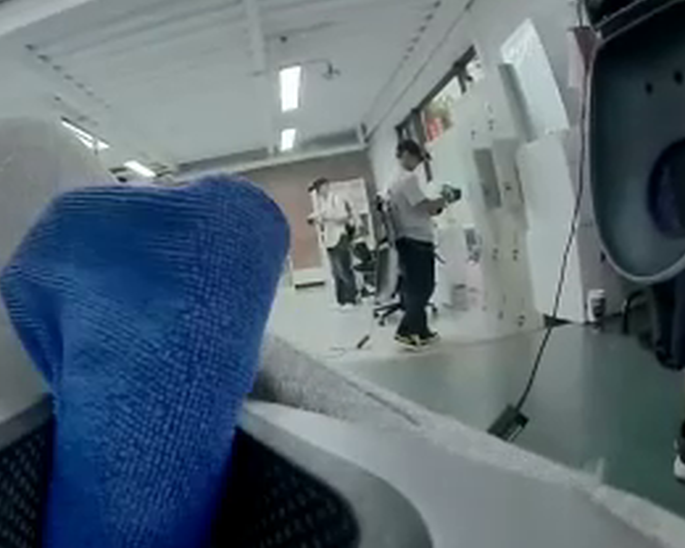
Depth of the cloth at pixel column 133, row 367 from the viewer? [m] Return JSON.
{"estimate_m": 0.06}
What's the distance from my viewpoint to pixel column 51, row 14? [m] Return JSON.
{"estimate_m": 1.72}
Is pixel column 512, row 293 at less than 6 m from the camera? Return JSON.
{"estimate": true}
Compared with pixel column 117, row 488, is pixel column 59, row 77 closer to the camera? Return JSON.
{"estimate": false}
What's the distance to pixel column 206, row 22 from the camera position? [m] Return JSON.
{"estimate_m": 2.84}
How far is pixel column 264, row 3 away from the cloth at pixel column 133, row 367? [m] Return JSON.
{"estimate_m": 3.60}
I need to know: is pixel column 109, row 459 nearer the camera than pixel column 264, row 3 is? Return JSON.
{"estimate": true}
Distance of pixel column 117, row 488 relative to pixel column 206, row 22? [m] Return JSON.
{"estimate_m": 3.63}
